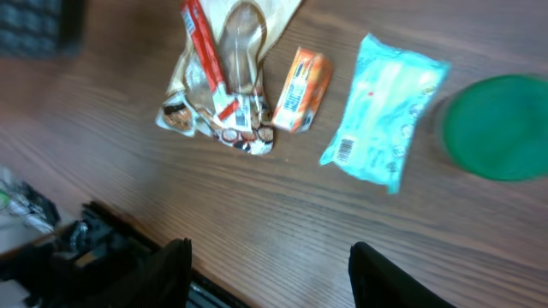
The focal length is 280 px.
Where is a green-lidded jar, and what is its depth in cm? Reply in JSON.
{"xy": [498, 128], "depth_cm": 16.9}
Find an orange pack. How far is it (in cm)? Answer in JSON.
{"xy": [301, 90], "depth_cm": 24.9}
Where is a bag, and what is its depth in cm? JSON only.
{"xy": [228, 69], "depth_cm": 31.1}
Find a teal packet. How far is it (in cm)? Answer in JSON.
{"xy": [386, 111], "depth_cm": 24.7}
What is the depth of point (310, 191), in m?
0.312
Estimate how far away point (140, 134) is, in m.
0.418
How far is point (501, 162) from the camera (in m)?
0.171
